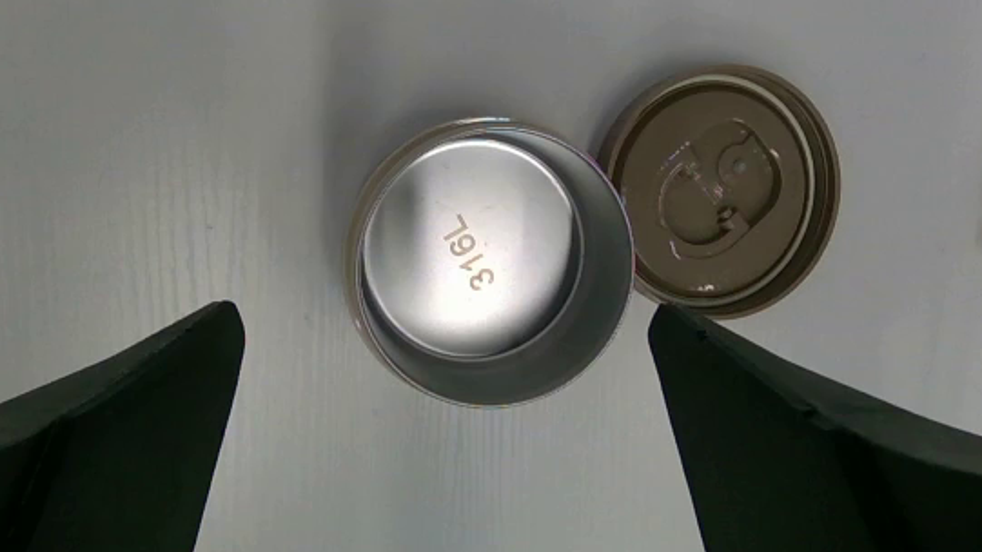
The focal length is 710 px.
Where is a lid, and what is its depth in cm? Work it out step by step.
Location: (721, 166)
Opposite edges: (694, 74), (762, 306)
Apparent size = √((762 - 694)² + (306 - 74)²) = 242 px
Physical size ≈ 11.4 cm
Distance = focal length · physical size / apparent size = 710 · 11.4 / 242 = 33.4 cm
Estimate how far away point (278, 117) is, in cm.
29.8
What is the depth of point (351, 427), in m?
0.320
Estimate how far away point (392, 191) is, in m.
0.309
